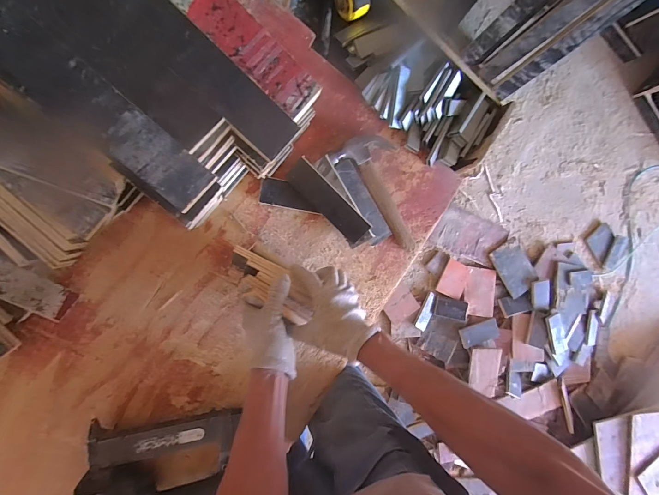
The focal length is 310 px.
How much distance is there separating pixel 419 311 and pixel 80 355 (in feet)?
3.73

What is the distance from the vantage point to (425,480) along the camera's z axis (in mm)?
380

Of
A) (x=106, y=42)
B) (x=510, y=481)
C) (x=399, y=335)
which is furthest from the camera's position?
(x=399, y=335)

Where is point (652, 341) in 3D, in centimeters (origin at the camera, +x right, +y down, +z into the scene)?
(164.1, 48.0, 158.7)

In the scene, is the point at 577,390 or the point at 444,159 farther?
the point at 577,390

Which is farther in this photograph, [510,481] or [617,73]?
[617,73]

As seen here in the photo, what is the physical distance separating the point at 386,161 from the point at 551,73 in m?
1.28

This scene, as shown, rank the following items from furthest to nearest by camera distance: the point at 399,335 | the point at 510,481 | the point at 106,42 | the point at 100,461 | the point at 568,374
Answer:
the point at 568,374
the point at 399,335
the point at 100,461
the point at 106,42
the point at 510,481

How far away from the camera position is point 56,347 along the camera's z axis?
501 mm

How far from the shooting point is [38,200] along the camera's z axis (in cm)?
42.9

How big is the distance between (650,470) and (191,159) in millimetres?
2260

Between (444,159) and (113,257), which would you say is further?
(444,159)

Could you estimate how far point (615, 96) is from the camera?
1411mm

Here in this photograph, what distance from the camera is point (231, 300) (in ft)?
1.83

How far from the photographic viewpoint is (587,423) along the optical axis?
1471mm

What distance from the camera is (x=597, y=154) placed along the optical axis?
145.0cm

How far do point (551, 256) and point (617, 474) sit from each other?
104.0cm

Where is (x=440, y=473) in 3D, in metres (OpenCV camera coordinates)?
(0.141, 0.288, 0.397)

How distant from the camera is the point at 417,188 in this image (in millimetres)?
622

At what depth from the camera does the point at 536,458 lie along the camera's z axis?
11.37 inches

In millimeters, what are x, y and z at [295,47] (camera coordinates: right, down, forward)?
(-59, -350, 547)

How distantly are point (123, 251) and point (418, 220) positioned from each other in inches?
20.94

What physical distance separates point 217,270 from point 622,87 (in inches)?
74.77
